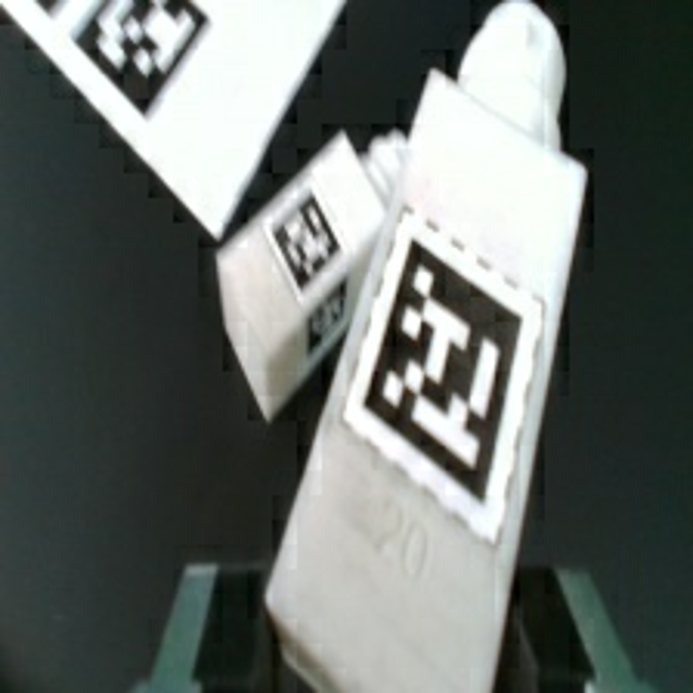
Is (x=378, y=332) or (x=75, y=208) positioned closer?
(x=378, y=332)

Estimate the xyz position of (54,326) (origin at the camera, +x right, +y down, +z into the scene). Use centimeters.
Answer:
(-12.5, -0.3, 20.7)

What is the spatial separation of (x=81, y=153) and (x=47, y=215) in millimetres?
23

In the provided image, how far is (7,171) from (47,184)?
0.061 ft

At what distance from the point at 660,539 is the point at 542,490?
2.14 inches

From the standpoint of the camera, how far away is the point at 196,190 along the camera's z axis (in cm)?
23.5

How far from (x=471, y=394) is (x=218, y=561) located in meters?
0.142

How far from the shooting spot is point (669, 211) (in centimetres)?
27.5

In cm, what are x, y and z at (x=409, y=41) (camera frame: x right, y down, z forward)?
(3.4, -9.8, 28.5)

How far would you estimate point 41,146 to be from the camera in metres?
0.231

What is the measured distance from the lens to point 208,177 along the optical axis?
0.780 feet

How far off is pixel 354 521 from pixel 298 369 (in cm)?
13.7

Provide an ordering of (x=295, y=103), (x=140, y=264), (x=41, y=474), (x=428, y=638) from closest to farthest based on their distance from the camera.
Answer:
(x=428, y=638), (x=41, y=474), (x=140, y=264), (x=295, y=103)

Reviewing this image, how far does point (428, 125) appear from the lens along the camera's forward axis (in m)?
0.086

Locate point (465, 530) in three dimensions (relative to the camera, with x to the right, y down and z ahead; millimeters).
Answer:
(17, 16, 71)

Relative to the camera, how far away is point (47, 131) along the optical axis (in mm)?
233

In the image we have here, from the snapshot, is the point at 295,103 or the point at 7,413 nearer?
the point at 7,413

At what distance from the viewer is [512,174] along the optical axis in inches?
3.29

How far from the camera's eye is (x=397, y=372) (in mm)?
76

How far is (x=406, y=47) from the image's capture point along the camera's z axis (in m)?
0.283

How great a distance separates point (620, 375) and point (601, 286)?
2.9cm

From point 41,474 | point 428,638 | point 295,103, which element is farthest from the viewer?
point 295,103
